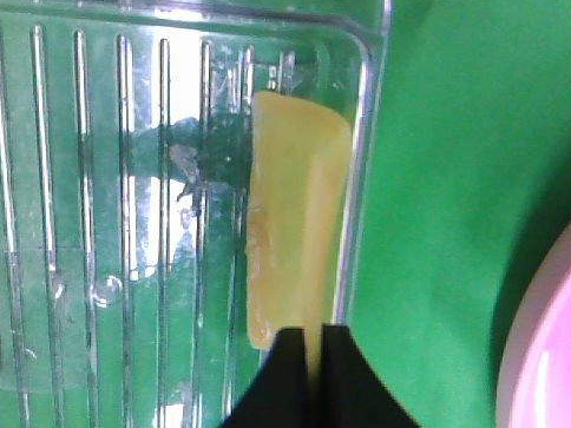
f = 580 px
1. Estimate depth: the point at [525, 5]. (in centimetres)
16.0
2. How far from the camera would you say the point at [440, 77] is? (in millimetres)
165
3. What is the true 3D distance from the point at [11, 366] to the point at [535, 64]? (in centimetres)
18.4
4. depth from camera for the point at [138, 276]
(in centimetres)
18.1
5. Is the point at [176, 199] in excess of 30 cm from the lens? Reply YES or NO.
NO
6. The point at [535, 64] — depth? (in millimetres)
165
